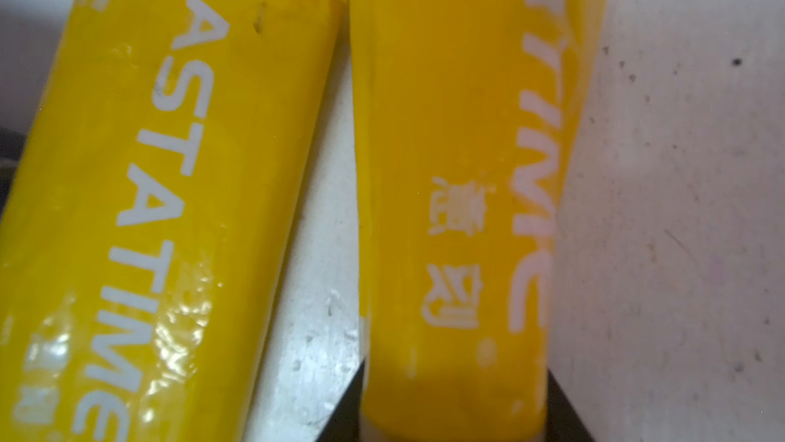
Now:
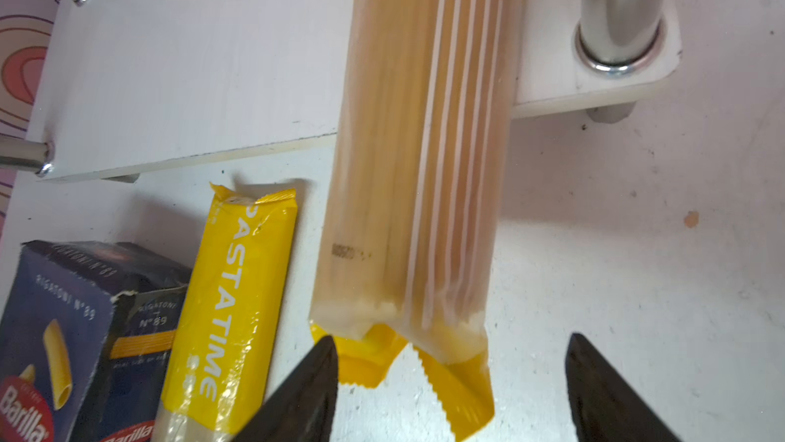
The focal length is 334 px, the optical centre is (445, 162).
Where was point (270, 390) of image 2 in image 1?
[263, 400]
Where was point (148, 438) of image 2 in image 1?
out of view
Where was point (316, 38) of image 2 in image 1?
out of view
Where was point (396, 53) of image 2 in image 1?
out of view
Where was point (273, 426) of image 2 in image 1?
on the gripper
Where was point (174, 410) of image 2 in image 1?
out of view
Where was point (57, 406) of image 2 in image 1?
out of view
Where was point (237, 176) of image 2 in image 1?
out of view
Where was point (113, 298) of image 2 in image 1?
out of view
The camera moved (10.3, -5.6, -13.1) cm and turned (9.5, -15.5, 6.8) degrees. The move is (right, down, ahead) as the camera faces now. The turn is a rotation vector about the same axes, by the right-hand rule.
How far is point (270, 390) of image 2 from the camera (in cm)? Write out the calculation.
Same point in image 1: (263, 400)
Lens distortion: small, but non-square pixels can throw off triangulation
Estimated depth ≈ 23.6 cm
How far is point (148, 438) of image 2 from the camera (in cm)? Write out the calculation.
Same point in image 1: out of view, so can't triangulate
Estimated depth ≈ 24.2 cm
